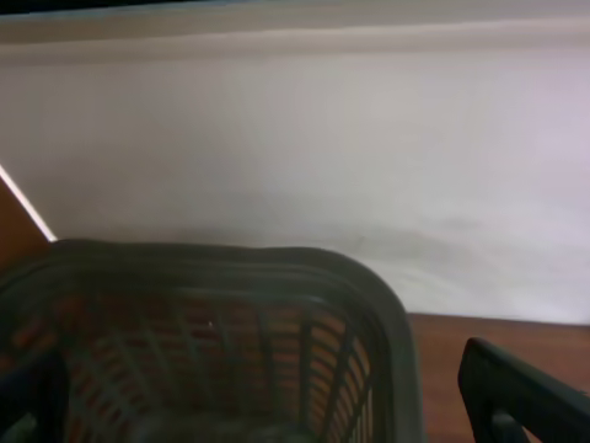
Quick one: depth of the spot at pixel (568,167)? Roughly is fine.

38 centimetres

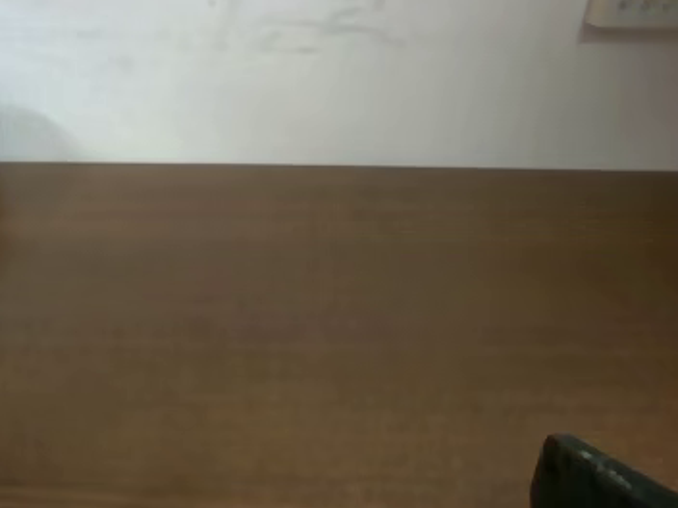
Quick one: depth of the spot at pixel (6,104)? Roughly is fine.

55 centimetres

